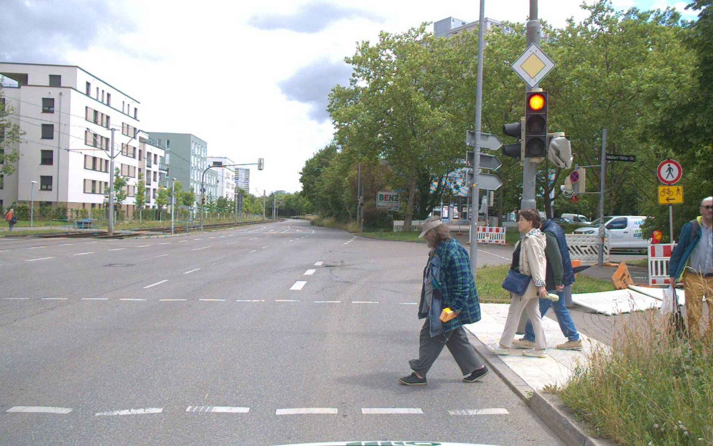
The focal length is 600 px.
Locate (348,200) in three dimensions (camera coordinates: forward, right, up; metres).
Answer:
(62.95, -1.50, 1.89)

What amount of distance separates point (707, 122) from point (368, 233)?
108 feet

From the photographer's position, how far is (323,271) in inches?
648

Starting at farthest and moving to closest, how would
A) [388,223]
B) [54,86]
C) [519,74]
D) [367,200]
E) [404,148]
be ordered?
[54,86] > [367,200] > [388,223] > [404,148] > [519,74]

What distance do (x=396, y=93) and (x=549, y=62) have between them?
34958 mm

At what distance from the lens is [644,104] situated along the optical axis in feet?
66.9

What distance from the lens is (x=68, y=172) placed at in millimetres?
70146

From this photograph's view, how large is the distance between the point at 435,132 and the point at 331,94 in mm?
9049

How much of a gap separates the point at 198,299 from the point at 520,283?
6544 millimetres

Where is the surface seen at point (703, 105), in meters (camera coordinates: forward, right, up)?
(16.67, 9.49, 3.01)

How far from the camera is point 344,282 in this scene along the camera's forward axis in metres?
14.1

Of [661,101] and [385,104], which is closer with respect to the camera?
[661,101]

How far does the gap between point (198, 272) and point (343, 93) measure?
2985 cm

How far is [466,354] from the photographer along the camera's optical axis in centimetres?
575

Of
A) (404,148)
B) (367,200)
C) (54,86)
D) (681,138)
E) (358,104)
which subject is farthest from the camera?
(54,86)

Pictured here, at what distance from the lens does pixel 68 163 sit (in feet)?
230

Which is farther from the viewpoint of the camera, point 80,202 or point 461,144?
point 80,202

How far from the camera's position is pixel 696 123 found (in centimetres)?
1559

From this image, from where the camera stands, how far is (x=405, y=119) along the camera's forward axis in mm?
48810

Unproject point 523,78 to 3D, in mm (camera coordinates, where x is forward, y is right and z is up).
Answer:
(7989, 2150, 1790)

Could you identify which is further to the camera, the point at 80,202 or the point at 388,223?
the point at 80,202

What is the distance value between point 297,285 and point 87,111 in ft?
234

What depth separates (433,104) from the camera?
4723cm
